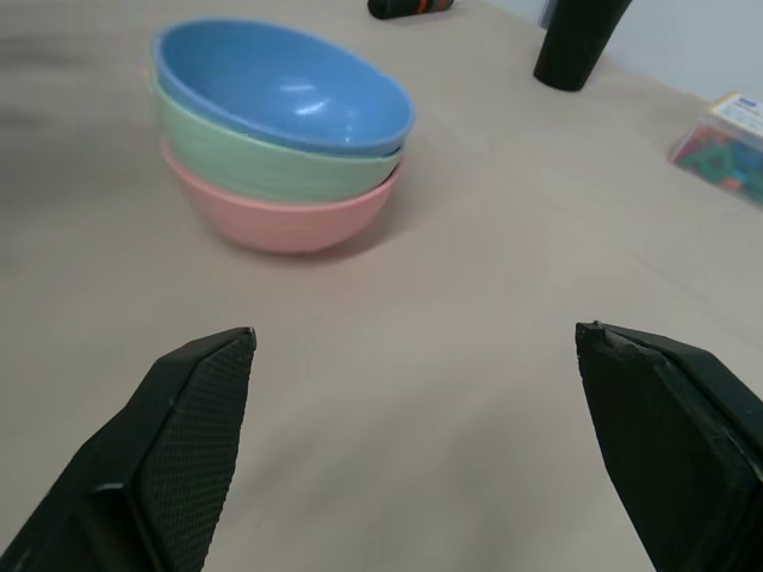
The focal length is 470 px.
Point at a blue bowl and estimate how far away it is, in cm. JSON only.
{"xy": [355, 110], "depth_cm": 30.1}
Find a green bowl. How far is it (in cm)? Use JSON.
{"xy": [244, 166], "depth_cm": 21.7}
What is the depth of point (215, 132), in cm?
20.9
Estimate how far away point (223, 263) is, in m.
0.273
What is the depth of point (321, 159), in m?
0.217
